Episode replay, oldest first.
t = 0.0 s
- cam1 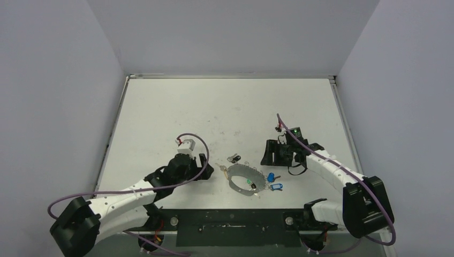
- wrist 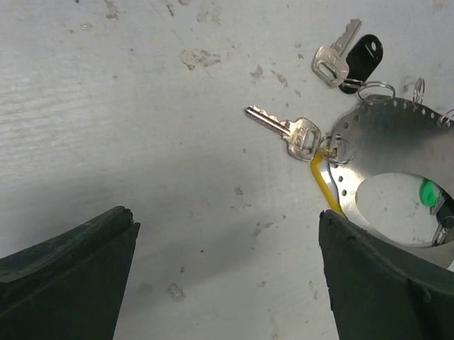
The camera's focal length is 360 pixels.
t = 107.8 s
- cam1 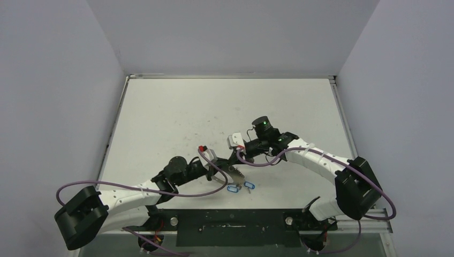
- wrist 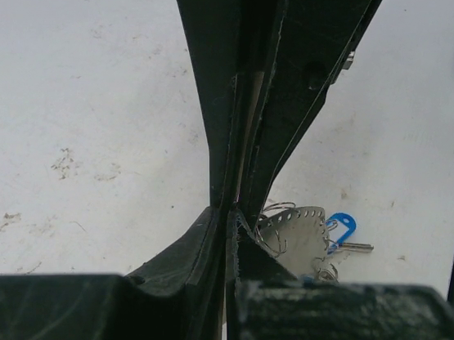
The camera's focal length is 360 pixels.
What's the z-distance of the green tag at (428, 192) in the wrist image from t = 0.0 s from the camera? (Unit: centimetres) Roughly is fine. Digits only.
26
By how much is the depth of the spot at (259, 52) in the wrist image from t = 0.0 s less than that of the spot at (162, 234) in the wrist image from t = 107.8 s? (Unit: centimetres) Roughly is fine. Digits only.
10
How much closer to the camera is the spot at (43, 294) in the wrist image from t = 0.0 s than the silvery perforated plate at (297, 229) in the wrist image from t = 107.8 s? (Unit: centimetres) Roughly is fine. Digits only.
10
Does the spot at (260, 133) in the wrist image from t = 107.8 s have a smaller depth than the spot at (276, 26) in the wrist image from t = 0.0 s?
Yes
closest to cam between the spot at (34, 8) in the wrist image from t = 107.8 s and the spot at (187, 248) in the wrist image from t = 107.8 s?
spot at (187, 248) in the wrist image from t = 107.8 s
